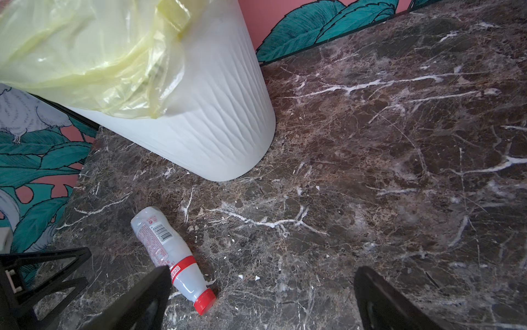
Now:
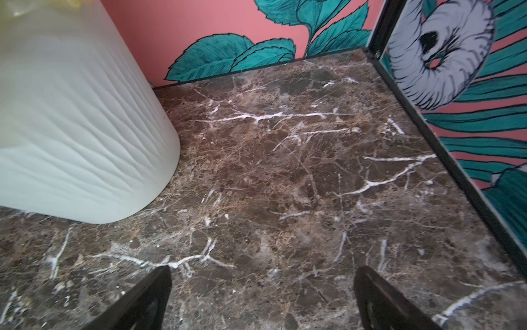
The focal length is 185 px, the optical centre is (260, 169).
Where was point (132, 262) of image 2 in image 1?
[237, 218]
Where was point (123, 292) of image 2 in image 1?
[233, 240]
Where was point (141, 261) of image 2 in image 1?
[244, 218]
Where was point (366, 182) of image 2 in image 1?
[506, 159]
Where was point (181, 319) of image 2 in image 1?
[280, 270]
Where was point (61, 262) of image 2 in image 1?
[190, 211]
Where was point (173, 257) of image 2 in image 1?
[270, 219]
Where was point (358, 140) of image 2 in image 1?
[495, 105]
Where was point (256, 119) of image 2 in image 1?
[348, 90]
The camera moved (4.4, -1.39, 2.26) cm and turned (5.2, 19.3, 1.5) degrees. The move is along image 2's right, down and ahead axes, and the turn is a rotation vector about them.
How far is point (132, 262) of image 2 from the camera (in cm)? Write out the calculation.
Match in image 1: (237, 218)
Lens distortion: small, but non-square pixels can throw off triangulation
Depth ≈ 27.3 cm
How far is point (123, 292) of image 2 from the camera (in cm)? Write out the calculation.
Match in image 1: (233, 240)
Lens distortion: small, but non-square pixels can throw off triangulation
Depth ≈ 25.6 cm
